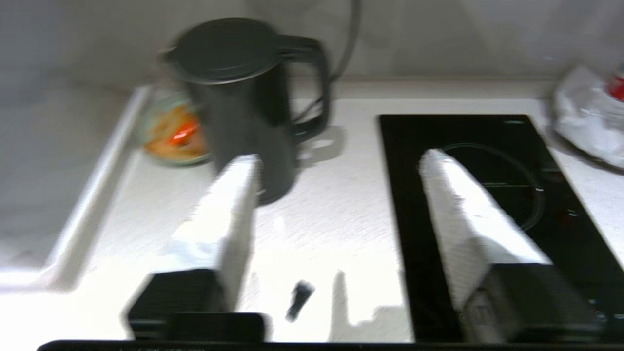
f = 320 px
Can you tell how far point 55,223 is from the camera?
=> The depth is 0.432 m.
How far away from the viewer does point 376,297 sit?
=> Estimated at 0.433 m.
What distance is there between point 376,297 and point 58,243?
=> Somewhere around 0.443 m.
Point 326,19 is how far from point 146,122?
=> I'd say 0.395 m.
